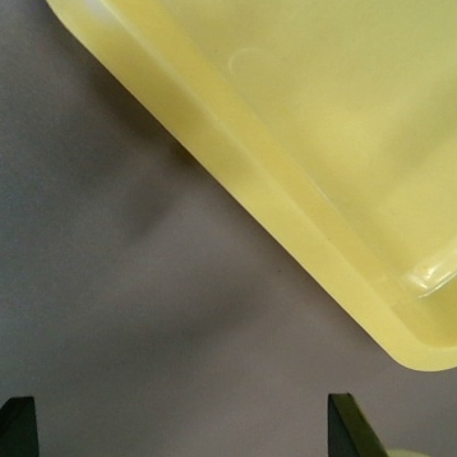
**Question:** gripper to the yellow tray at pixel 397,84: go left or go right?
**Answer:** Right

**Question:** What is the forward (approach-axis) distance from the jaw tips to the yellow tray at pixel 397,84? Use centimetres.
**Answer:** About 4.1 cm

